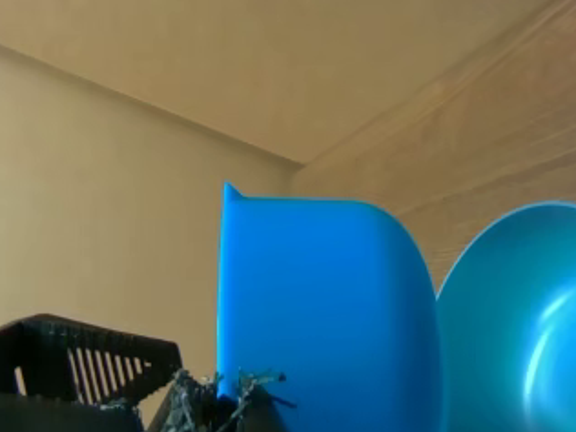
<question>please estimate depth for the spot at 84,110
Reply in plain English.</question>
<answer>The spot at 84,110 appears at a camera distance of 101.3 centimetres.</answer>
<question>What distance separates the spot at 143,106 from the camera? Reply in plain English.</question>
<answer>Judging by eye, the spot at 143,106 is 103.4 centimetres from the camera.</answer>
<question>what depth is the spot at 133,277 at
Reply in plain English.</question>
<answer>The z-distance from the camera to the spot at 133,277 is 100.2 centimetres.</answer>
